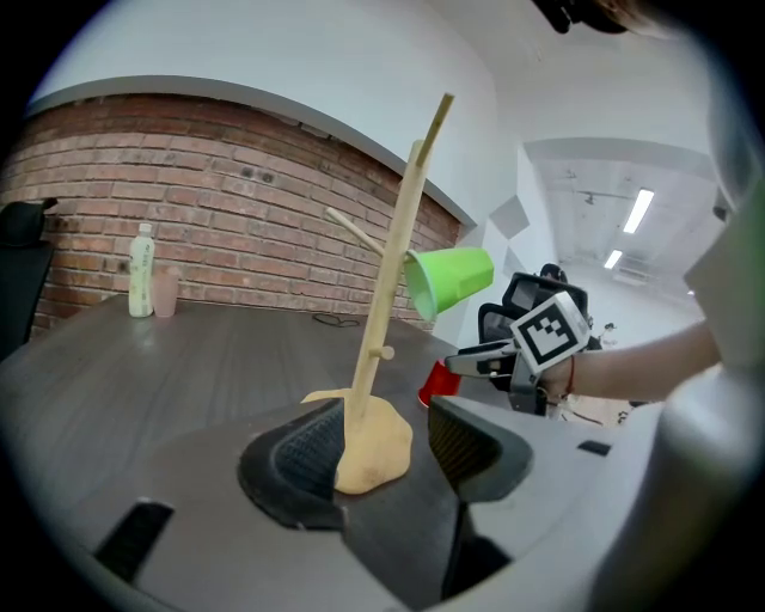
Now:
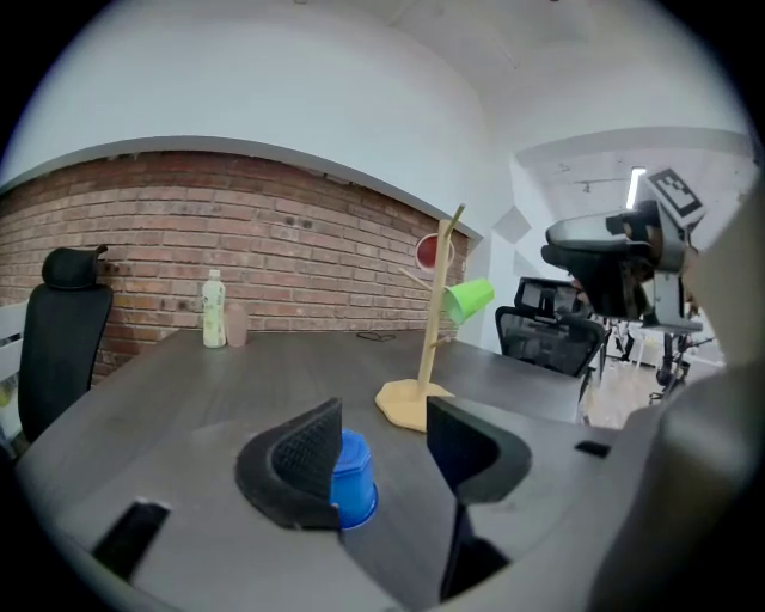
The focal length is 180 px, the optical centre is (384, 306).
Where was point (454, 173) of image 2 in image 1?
[454, 148]
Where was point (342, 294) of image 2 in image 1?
[300, 266]
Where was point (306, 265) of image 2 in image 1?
[259, 227]
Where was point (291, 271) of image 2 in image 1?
[240, 232]
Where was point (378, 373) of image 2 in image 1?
[313, 372]
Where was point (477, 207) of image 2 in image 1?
[474, 189]
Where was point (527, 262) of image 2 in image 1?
[519, 263]
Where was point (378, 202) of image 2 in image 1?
[359, 163]
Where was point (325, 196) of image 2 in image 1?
[295, 148]
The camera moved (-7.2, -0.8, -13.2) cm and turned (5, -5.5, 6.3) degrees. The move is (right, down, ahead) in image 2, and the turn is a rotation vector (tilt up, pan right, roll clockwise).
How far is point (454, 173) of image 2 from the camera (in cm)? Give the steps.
Same point in image 1: (454, 148)
Lens distortion: too large to triangulate
Depth by eye ≈ 89.5 cm
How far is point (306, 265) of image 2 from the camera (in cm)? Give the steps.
Same point in image 1: (259, 227)
Lens distortion: too large to triangulate
Depth by eye ≈ 69.9 cm
